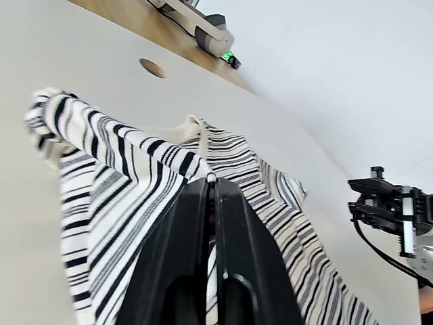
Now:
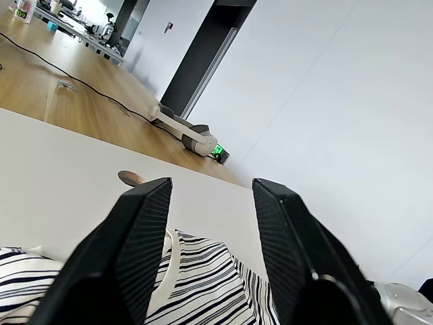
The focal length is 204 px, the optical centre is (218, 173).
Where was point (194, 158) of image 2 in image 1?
[208, 58]
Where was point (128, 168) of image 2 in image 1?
[148, 57]
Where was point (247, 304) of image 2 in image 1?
[260, 181]
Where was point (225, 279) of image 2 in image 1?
[244, 162]
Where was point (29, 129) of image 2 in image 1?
[44, 2]
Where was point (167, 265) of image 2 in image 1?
[197, 144]
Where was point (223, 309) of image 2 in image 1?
[243, 180]
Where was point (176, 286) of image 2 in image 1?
[206, 159]
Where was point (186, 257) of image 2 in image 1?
[212, 142]
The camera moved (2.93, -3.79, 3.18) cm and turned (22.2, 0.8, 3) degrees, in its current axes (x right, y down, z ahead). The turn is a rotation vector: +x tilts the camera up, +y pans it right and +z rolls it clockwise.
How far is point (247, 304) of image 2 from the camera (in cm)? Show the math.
Same point in image 1: (260, 181)
Lens distortion: small
With the camera's turn undone = (260, 181) rotated by (-22.2, -0.8, -3) degrees = (263, 263)
Parallax in y = 263 - 304 = -41 px
Pixels from centre = 263 - 173 = 90 px
Depth = (focal length * move down - pixels from centre * move ahead) / parallax = (204 * (-3.79) - 90 * 3.18) / (-41) = (-773.16 - 286.2) / (-41) = -1059.36 / (-41) = 25.8 cm
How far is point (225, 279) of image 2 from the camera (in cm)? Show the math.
Same point in image 1: (244, 162)
Lens distortion: small
With the camera's turn undone = (244, 162) rotated by (-22.2, -0.8, -3) degrees = (244, 242)
Parallax in y = 242 - 279 = -37 px
Pixels from centre = 242 - 173 = 69 px
Depth = (focal length * move down - pixels from centre * move ahead) / parallax = (204 * (-3.79) - 69 * 3.18) / (-37) = (-773.16 - 219.42) / (-37) = -992.58 / (-37) = 26.8 cm
